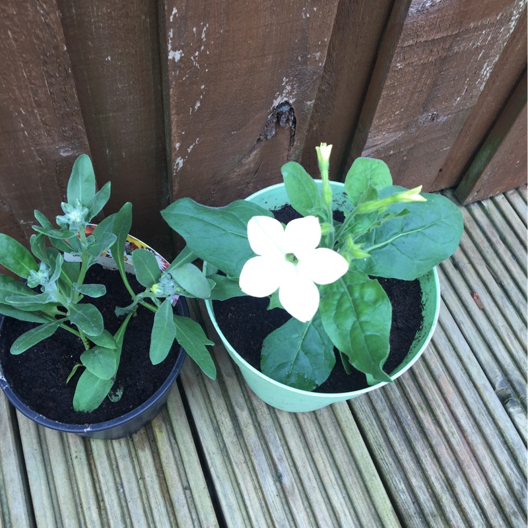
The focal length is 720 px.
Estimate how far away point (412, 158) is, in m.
0.79
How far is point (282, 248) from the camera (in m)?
0.51
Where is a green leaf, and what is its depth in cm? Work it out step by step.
Position in the image: (358, 321)
Opposite edges: (344, 276), (378, 380)
Apparent size = √((378 − 344)² + (380 − 276)²) = 109 px
True size ≈ 8.5 cm
Depth = focal length × true size / apparent size = 720 × 8.5 / 109 = 56.1 cm
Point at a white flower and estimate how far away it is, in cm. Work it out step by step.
Position in the image: (289, 264)
Opposite edges: (248, 222), (318, 293)
Apparent size = √((318 − 248)² + (293 − 222)²) = 100 px
True size ≈ 7.0 cm
Depth = focal length × true size / apparent size = 720 × 7.0 / 100 = 50.4 cm
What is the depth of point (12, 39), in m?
0.52
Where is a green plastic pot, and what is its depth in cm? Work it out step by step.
Position in the image: (313, 398)
Opposite edges: (261, 398), (433, 269)
Apparent size = √((433 − 261)² + (398 − 269)²) = 215 px
True size ≈ 20.1 cm
Depth = focal length × true size / apparent size = 720 × 20.1 / 215 = 67.3 cm
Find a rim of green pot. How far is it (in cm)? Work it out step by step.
Position in the image: (330, 395)
Opposite edges: (203, 268), (417, 358)
Apparent size = √((417 − 203)² + (358 − 268)²) = 232 px
True size ≈ 20.4 cm
Depth = focal length × true size / apparent size = 720 × 20.4 / 232 = 63.3 cm
